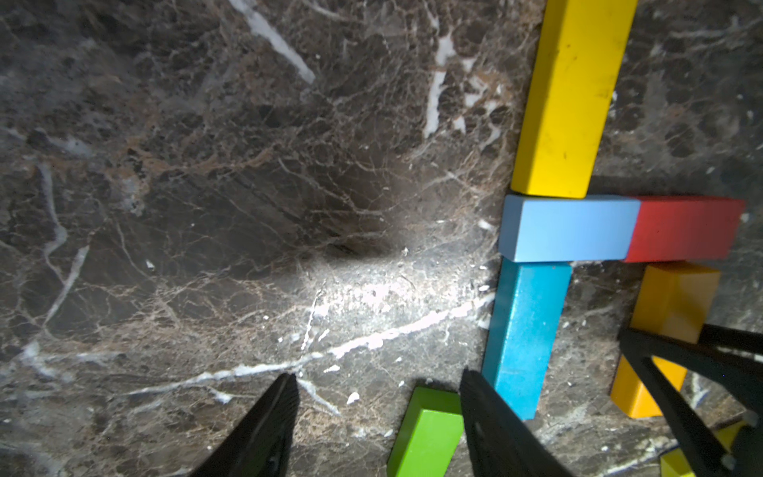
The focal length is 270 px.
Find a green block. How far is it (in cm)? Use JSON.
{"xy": [429, 433], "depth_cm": 15.0}
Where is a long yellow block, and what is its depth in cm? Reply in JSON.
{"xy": [571, 100], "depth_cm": 11.1}
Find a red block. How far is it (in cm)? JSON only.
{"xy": [686, 228], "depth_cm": 13.2}
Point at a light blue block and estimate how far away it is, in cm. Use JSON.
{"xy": [569, 226], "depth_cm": 12.5}
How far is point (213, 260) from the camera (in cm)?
12.7
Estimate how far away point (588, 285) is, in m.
0.154
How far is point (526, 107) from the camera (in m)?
0.122
